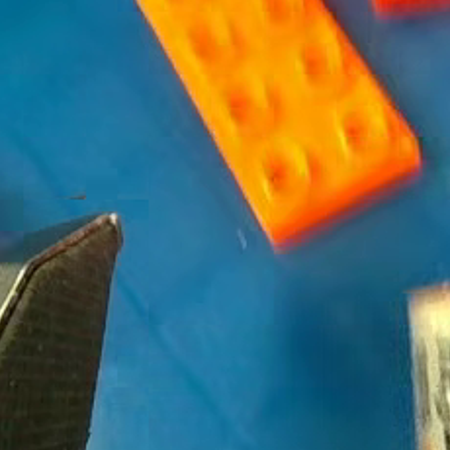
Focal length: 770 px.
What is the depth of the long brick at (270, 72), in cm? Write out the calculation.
Physical span ≈ 3.2 cm
Edge pixels: (199, 112), (343, 32)
Span in pixels = √((343 - 199)² + (112 - 32)²) = 165 px
Distance from the camera = focal length × physical span / span in pixels = 770 × 3.2 / 165 = 14.9 cm
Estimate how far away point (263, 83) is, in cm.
14.7
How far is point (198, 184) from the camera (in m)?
0.15
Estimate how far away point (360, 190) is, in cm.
14.3
